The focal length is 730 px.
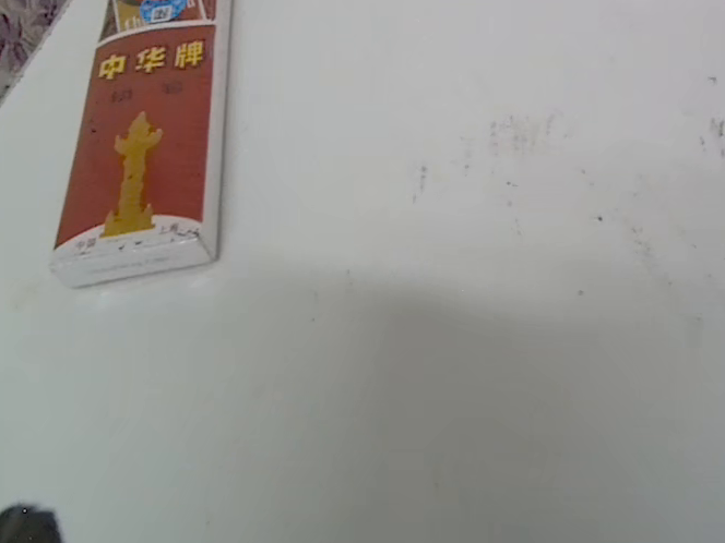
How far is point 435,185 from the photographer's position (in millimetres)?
231

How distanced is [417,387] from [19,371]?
12.1cm

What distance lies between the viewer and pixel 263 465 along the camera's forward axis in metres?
0.208

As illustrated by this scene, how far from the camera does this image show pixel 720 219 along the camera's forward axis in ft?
0.673

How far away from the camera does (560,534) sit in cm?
18.4

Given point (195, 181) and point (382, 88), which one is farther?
point (382, 88)

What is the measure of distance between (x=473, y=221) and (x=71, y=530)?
0.132 meters

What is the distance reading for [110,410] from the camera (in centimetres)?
22.4

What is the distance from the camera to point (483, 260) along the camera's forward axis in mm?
217

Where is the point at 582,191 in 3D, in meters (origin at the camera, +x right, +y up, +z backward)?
(0.067, 0.023, -0.218)

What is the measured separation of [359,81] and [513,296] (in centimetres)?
9.4

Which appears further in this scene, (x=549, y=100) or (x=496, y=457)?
(x=549, y=100)

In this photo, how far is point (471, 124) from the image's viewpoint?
23.7 centimetres

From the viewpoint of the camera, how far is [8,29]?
36.3cm

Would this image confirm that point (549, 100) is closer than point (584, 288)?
No

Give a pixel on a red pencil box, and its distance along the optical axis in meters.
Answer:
(159, 64), 0.256 meters

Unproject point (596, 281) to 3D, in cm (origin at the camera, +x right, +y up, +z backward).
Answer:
(6.6, -0.2, -20.6)

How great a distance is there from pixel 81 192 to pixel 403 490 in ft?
0.431
